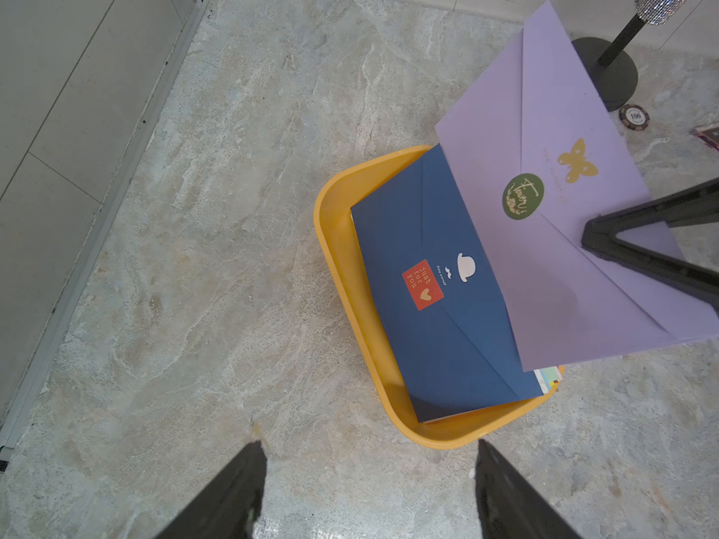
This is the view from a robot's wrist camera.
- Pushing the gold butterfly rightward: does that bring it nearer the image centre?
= no
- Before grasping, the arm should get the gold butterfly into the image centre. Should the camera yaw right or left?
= right
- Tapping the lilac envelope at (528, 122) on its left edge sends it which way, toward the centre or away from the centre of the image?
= away from the centre
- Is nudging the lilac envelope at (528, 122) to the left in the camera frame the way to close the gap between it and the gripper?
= yes
